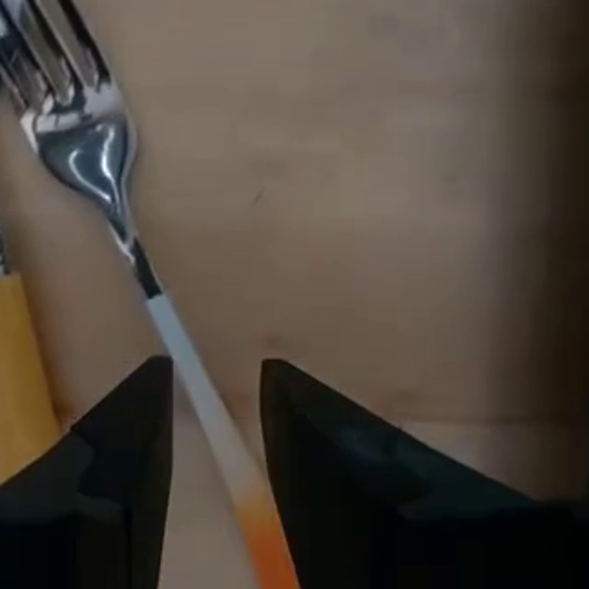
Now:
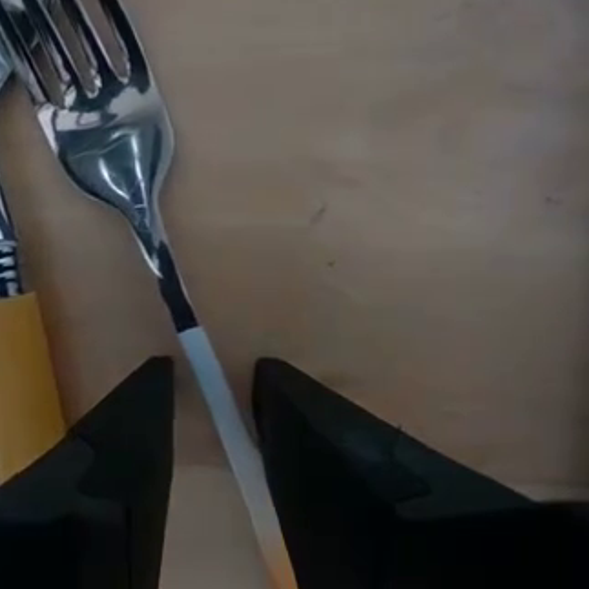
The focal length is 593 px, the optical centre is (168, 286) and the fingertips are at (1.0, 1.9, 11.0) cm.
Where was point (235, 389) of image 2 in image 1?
[199, 350]
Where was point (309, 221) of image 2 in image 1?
[251, 203]
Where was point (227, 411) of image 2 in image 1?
[194, 372]
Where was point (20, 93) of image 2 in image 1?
[3, 104]
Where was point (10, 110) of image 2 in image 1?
out of view
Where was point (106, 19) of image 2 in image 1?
[75, 37]
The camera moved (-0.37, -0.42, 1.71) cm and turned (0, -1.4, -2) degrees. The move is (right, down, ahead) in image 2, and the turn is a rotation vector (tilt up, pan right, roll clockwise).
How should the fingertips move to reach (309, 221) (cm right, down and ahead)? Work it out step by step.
Match in image 1: (251, 203)
Lens distortion: small
Corrected for the turn = (251, 203) rotated by (0, 1.4, 2) degrees = (269, 206)
Shift in x = 269 − 309 = -40 px
Pixels from centre = 269 − 168 = 101 px
Depth = (focal length × move right − pixels from centre × move ahead) ÷ shift = (593 × (-0.37) − 101 × 1.71) ÷ (-40) = (-219.41 − 172.71) ÷ (-40) = -392.12 ÷ (-40) = 9.8 cm
Right of the camera = (x − centre x) × depth ÷ focal length = (309 − 168) × 9.8 ÷ 593 = 2.3 cm
Down from the camera = (y − centre y) × depth ÷ focal length = (221 − 286) × 9.8 ÷ 593 = -1.1 cm
From the fingertips = (right, down, depth) − fingertips = (2.3, -1.1, 9.8) − (1.0, 1.9, 11.0) = (1.3, -3.0, -1.2) cm
Would the fingertips close on that exact spot? no
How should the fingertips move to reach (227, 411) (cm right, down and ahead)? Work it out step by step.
Match in image 1: (194, 372)
Lens distortion: small
Corrected for the turn = (194, 372) rotated by (0, 1.4, 2) degrees = (206, 373)
Shift in y = 373 − 411 = -38 px
Pixels from centre = 373 − 286 = 87 px
Depth = (focal length × move down − pixels from centre × move ahead) ÷ shift = (593 × (-0.42) − 87 × 1.71) ÷ (-38) = (-249.06 − 148.77) ÷ (-38) = -397.83 ÷ (-38) = 10.5 cm
Right of the camera = (x − centre x) × depth ÷ focal length = (227 − 168) × 10.5 ÷ 593 = 1.0 cm
Down from the camera = (y − centre y) × depth ÷ focal length = (411 − 286) × 10.5 ÷ 593 = 2.2 cm
From the fingertips = (right, down, depth) − fingertips = (1.0, 2.2, 10.5) − (1.0, 1.9, 11.0) = (0.0, 0.3, -0.5) cm
Would the fingertips close on that exact spot? yes
